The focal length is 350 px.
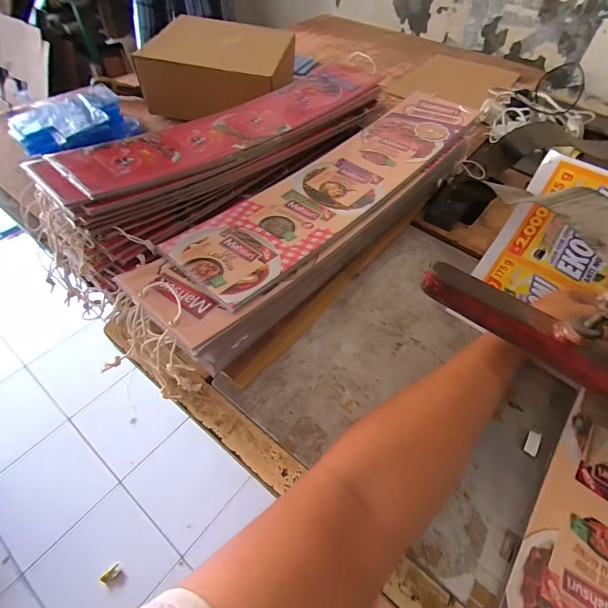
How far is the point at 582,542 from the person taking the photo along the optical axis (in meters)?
0.308

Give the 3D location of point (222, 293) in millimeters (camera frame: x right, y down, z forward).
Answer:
(-82, -11, 348)

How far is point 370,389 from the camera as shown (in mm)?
392

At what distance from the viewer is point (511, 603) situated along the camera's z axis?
0.929 ft

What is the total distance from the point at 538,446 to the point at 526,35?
151.7cm

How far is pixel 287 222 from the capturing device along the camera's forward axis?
431 millimetres

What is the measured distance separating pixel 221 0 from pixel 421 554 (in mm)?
2219

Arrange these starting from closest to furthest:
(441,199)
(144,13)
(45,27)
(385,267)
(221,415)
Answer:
(221,415), (385,267), (441,199), (144,13), (45,27)

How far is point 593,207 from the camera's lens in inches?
13.71

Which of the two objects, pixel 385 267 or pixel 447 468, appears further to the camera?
pixel 385 267

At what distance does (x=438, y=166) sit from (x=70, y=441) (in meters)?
1.449

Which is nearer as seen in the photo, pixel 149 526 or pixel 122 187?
pixel 122 187

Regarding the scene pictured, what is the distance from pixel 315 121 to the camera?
558mm

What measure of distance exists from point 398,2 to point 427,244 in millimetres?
1483

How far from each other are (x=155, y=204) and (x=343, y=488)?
1.198ft

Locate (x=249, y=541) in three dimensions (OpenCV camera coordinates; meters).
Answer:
(-0.036, 0.156, 0.226)

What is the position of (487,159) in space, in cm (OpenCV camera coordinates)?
(33.0, -26.0, 62.3)

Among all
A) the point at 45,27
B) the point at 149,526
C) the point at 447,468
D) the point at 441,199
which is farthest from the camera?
the point at 45,27

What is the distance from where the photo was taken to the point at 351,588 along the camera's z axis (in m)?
0.225

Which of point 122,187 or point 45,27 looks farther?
point 45,27

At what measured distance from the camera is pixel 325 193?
1.549 feet

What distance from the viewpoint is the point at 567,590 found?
0.291 meters

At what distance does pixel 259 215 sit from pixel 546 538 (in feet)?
1.437
